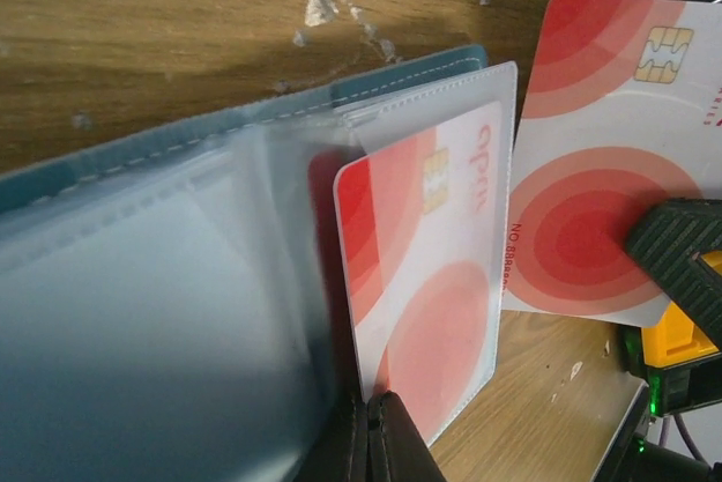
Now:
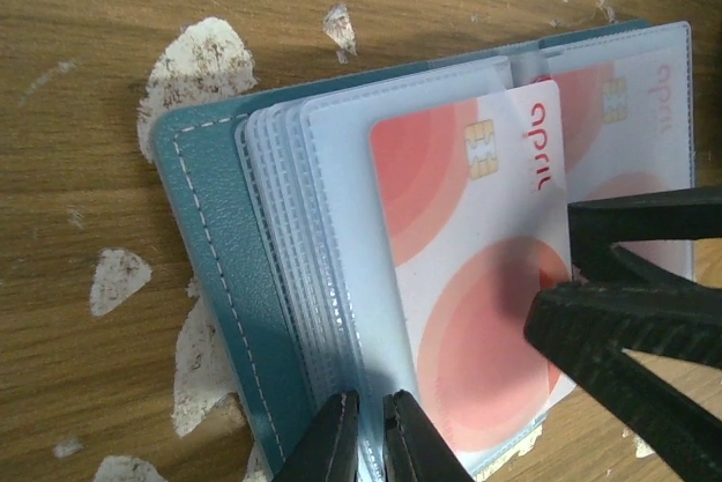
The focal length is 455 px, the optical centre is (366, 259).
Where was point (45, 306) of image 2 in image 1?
out of view
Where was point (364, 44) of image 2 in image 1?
out of view
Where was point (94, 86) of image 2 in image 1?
out of view
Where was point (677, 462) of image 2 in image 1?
moved
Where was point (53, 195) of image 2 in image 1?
out of view
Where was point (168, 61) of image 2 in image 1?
out of view
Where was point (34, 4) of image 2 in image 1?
out of view
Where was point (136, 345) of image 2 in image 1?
out of view
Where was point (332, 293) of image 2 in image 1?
out of view
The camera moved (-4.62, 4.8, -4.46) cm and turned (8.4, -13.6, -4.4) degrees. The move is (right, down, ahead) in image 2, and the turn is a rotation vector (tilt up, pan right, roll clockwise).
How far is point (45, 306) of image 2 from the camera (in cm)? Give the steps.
Match in image 1: out of view, so can't triangulate
Depth ≈ 6.9 cm
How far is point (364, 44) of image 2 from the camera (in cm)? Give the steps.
Match in image 1: out of view, so can't triangulate
Depth ≈ 9.4 cm
